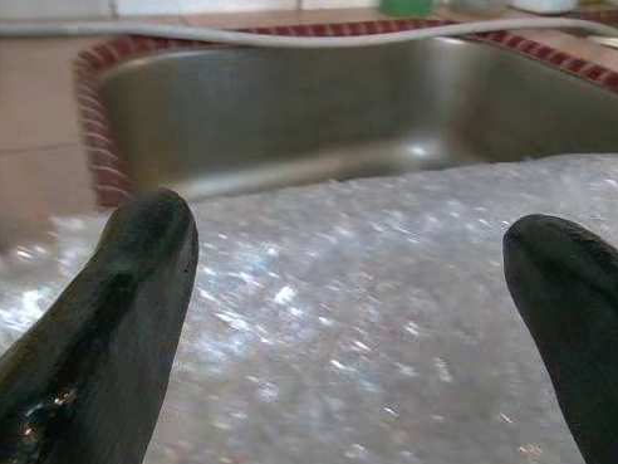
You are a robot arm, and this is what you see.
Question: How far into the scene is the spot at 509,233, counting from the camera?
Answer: 10 cm

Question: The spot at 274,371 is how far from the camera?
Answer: 11 cm

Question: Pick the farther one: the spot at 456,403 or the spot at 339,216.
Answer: the spot at 339,216

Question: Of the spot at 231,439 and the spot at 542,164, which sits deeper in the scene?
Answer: the spot at 542,164

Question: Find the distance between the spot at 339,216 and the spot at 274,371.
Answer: 5 cm

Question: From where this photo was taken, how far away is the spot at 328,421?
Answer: 11 cm

